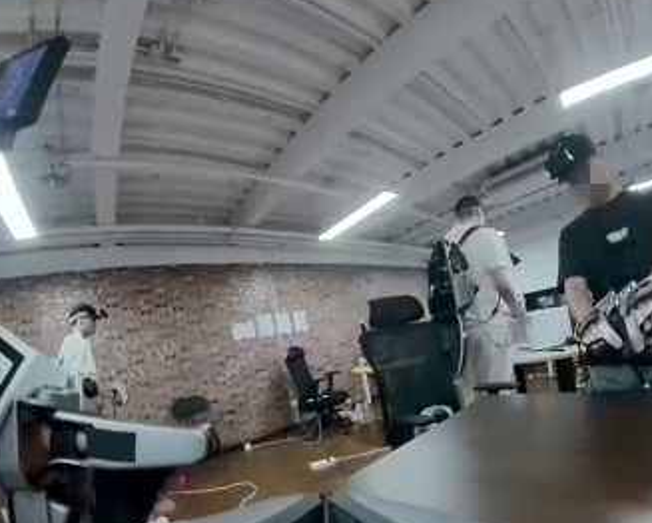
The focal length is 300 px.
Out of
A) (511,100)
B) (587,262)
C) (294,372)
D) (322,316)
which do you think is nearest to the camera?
(587,262)

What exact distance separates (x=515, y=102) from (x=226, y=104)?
2.58 metres

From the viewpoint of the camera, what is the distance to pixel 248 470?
2.38m

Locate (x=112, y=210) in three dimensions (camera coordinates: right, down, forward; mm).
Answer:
(-1926, -558, 2498)

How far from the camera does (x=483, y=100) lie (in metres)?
2.62

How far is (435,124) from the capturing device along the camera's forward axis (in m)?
2.94

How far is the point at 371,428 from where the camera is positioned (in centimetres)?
306.9

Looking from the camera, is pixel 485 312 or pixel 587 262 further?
pixel 485 312

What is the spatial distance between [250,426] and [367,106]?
3.51 meters

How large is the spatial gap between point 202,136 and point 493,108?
267.4cm

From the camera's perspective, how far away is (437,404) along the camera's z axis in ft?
4.25

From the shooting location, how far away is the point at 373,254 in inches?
208.39

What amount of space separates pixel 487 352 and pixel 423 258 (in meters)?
4.13

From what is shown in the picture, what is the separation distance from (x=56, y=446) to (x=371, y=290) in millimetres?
5298

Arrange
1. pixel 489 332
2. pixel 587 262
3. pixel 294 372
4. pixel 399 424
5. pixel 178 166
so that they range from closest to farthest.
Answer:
1. pixel 587 262
2. pixel 399 424
3. pixel 489 332
4. pixel 178 166
5. pixel 294 372

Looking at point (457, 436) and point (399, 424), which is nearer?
point (457, 436)

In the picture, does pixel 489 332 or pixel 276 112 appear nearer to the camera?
pixel 489 332

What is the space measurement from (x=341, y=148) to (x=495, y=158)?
1.58m

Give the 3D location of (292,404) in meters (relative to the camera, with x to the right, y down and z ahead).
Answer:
(-0.460, 1.876, 3.671)

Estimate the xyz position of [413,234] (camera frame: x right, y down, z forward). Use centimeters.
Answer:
(148.7, -49.1, 516.9)

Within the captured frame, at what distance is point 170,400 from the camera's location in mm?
2845

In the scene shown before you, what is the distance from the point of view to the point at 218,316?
3544 mm

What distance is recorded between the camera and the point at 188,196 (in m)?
3.33
